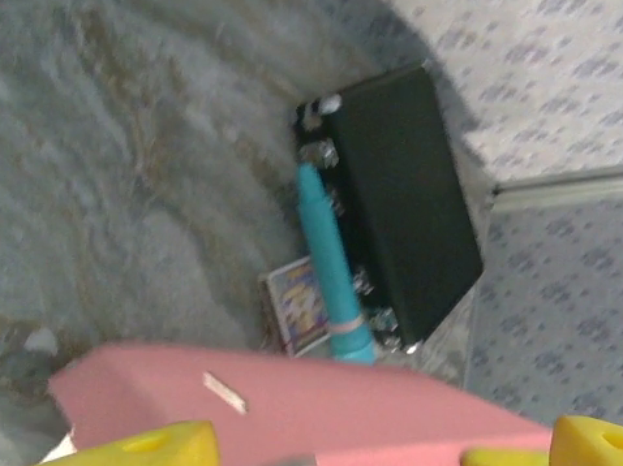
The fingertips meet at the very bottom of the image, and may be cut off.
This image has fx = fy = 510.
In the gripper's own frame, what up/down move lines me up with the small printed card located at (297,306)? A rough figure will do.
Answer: Down by 19 cm
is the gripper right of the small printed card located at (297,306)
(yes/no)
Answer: Yes
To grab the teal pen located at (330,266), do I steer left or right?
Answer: Left
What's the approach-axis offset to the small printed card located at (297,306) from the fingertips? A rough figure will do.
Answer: 37 cm
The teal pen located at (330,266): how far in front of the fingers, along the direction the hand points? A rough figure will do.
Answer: 39 cm
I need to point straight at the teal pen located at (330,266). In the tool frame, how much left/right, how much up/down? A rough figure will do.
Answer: Left by 5 cm and down by 16 cm
